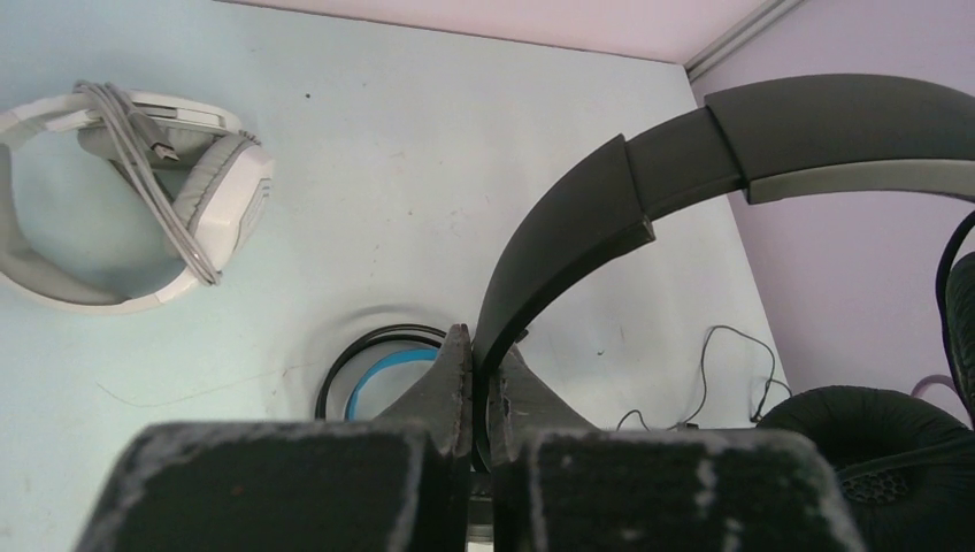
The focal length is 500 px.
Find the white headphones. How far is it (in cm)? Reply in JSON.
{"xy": [130, 123], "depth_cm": 35.9}
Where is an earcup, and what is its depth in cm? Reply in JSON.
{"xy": [865, 424], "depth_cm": 15.4}
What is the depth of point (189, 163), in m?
0.379
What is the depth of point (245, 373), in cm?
44.1
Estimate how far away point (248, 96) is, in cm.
50.5
